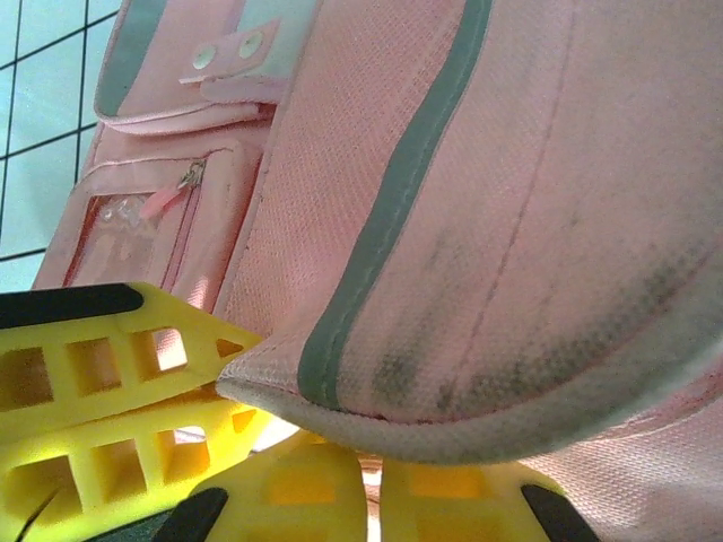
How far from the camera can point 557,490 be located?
0.061 m

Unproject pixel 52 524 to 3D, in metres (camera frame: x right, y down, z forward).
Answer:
(-0.054, 0.044, 0.078)

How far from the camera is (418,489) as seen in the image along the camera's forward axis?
0.067 m

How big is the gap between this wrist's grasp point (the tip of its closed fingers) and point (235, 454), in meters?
0.031

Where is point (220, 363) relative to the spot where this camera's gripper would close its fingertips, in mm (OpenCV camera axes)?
(-34, -15, 8)

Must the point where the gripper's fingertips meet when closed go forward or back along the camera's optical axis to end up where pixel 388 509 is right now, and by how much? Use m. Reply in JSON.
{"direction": "back", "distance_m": 0.035}

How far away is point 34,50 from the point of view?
423mm

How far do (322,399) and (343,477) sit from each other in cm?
1.4

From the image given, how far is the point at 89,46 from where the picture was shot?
15.30 inches

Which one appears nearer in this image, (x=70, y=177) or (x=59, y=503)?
(x=59, y=503)

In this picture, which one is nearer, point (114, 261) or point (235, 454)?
point (235, 454)

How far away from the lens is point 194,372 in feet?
0.316

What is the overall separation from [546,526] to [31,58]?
55.5 cm

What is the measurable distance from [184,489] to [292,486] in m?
0.033

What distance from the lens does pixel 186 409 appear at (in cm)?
9.4

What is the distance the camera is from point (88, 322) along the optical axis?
0.282 ft

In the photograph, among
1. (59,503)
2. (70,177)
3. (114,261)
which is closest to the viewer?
(59,503)

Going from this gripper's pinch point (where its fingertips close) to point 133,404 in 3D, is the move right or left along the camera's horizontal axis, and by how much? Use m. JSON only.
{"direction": "left", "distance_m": 0.047}

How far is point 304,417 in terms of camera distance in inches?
3.06

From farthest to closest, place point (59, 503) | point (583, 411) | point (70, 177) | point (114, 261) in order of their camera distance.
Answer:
point (70, 177) → point (114, 261) → point (59, 503) → point (583, 411)

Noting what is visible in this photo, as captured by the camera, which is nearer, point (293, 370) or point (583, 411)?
point (583, 411)

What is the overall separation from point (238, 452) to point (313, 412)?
0.034 m

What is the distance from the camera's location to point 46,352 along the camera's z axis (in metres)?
0.081

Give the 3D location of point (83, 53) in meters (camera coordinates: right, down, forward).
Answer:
(-0.246, -0.197, 0.391)

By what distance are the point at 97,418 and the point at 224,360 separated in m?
0.027

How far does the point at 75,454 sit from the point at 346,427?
0.052 meters

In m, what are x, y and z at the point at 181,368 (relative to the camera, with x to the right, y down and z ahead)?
(-0.039, 0.020, 0.096)
